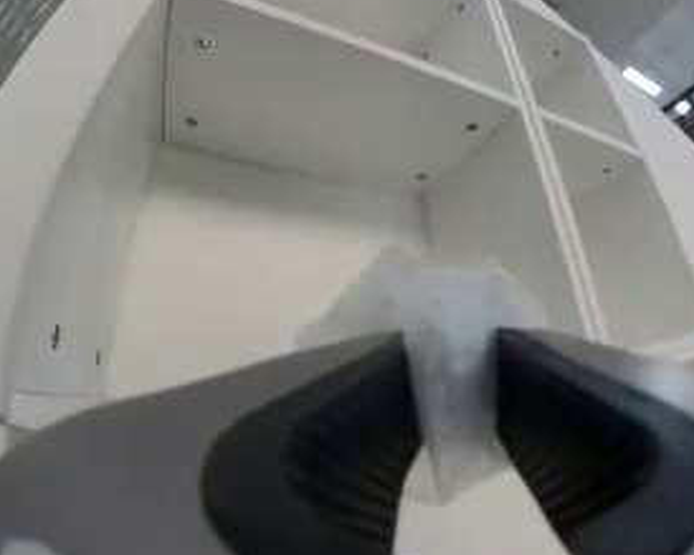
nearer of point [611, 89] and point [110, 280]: point [110, 280]
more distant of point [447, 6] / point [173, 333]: point [447, 6]
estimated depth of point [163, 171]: 47.4 centimeters
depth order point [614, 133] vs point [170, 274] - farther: point [614, 133]
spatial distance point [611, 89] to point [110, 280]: 80.6 centimeters
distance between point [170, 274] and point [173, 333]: 6.5 centimeters
